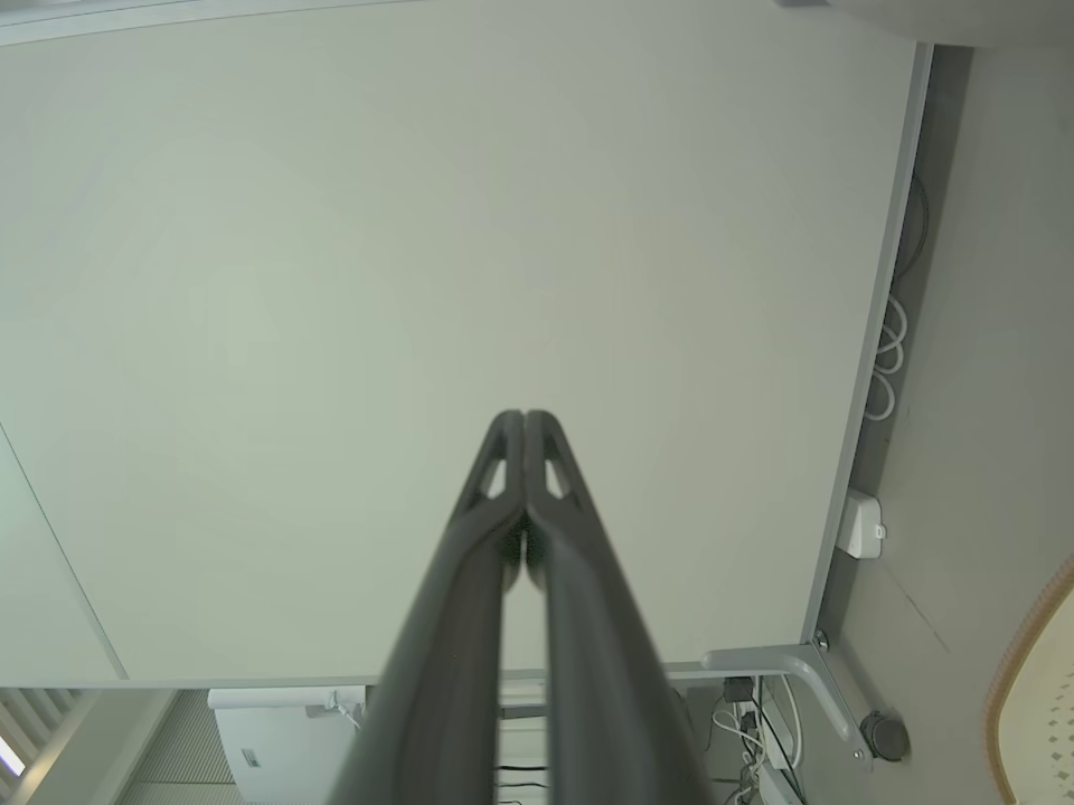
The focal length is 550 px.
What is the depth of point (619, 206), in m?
0.610
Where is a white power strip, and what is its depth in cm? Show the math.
Location: (864, 526)
Opposite edges: (857, 558), (870, 495)
Size in the image = √((870 - 857)² + (558 - 495)²) = 64 px
Actual size ≈ 9.8 cm
Depth = focal length · actual size / size in the image = 550 · 9.8 / 64 = 84.2 cm
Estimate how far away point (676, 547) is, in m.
0.817
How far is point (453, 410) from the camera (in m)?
0.713
